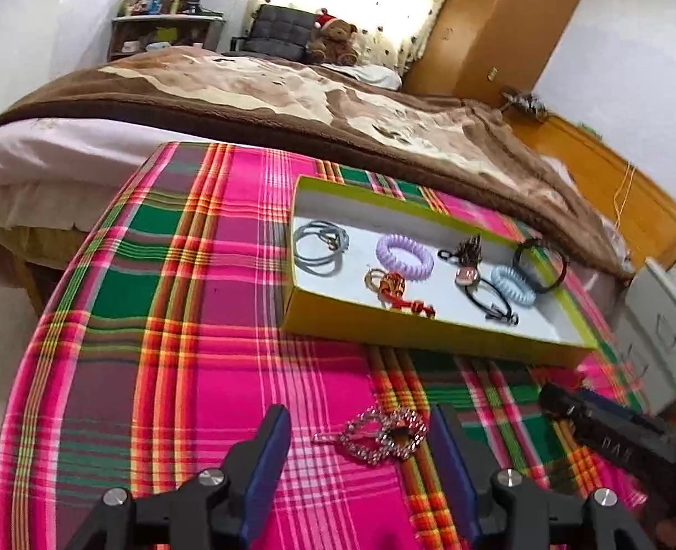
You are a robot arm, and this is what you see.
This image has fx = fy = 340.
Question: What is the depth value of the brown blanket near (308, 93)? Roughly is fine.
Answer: Roughly 100 centimetres

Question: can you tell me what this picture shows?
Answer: a robot gripper is over a table with a bright plaid cloth, near a sparkly hair clip and an open box of hair ties, with a bed and a teddy bear in the background.

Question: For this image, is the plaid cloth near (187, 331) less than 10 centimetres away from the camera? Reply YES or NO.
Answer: NO

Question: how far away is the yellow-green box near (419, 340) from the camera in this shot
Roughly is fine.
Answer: Roughly 20 centimetres

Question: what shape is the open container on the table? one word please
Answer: rectangular

